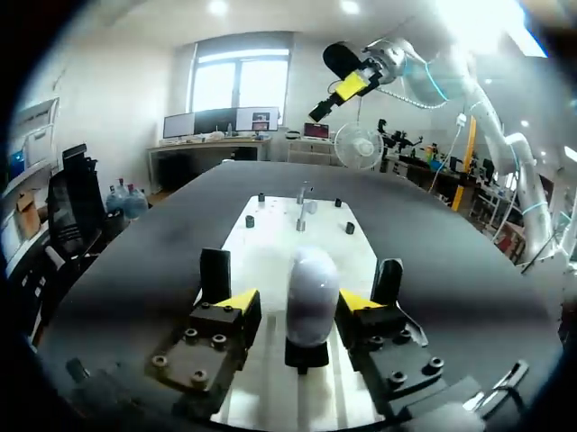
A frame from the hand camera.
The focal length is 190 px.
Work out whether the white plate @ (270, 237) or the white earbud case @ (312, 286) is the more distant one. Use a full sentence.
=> Of the white plate @ (270, 237) and the white earbud case @ (312, 286), the one sitting further away is the white plate.
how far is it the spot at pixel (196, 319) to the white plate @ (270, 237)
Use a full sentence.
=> Measured point to point, the spot at pixel (196, 319) and the white plate @ (270, 237) are 145 mm apart.
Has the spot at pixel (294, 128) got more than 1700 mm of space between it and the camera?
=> yes
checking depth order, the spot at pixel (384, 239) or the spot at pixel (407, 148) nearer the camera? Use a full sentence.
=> Comparing the spot at pixel (384, 239) and the spot at pixel (407, 148), the smaller distance from the camera belongs to the spot at pixel (384, 239).
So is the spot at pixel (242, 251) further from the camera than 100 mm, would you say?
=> yes
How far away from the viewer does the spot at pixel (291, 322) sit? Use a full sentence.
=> The picture puts the spot at pixel (291, 322) at a depth of 79 mm.
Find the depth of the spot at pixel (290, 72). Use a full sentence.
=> The z-distance from the camera to the spot at pixel (290, 72) is 2177 mm.
